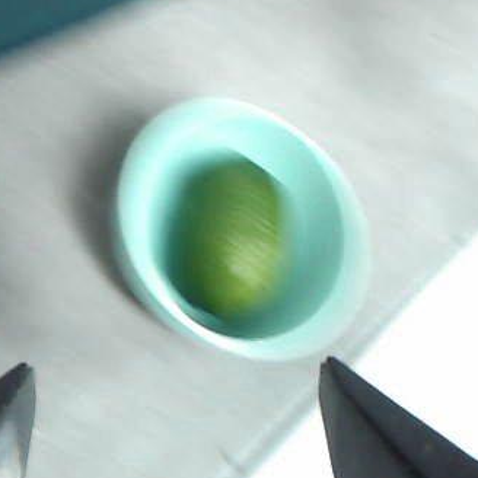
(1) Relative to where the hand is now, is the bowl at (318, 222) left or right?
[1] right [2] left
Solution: 1
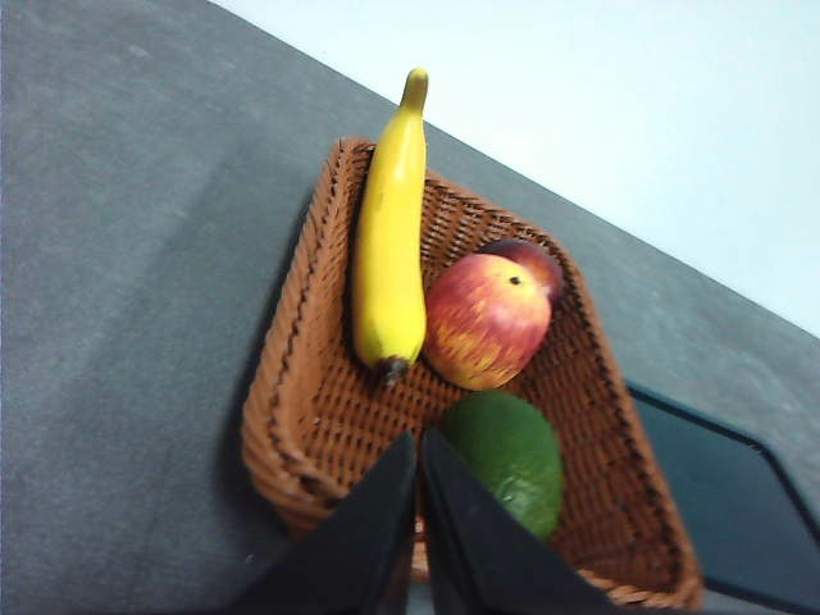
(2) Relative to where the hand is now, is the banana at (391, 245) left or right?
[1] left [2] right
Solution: 1
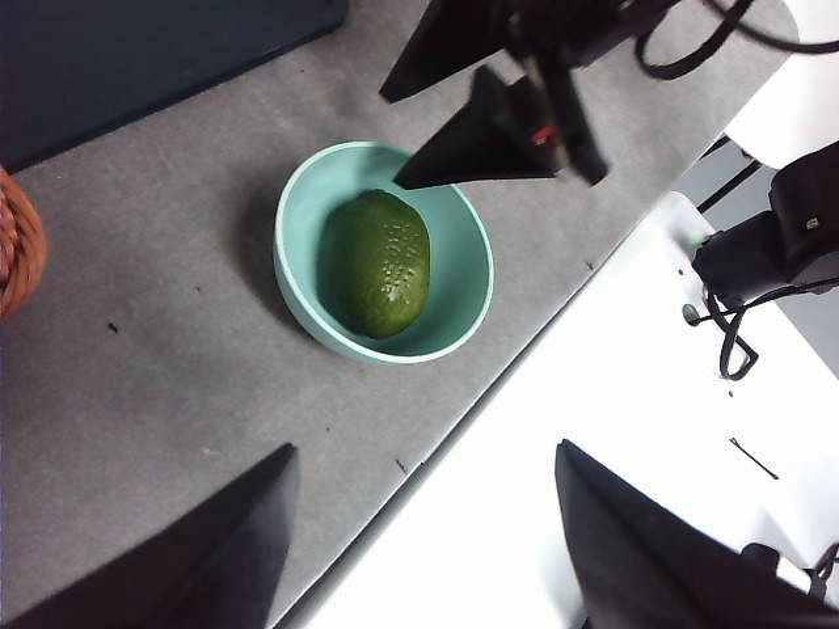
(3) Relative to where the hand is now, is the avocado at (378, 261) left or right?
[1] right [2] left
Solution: 2
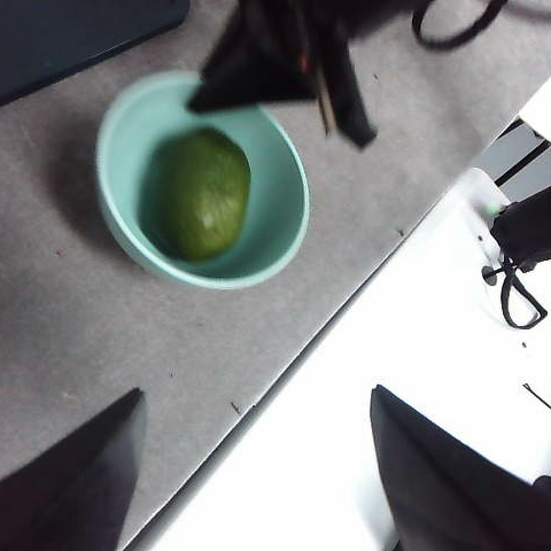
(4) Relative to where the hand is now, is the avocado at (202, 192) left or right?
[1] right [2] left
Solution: 2
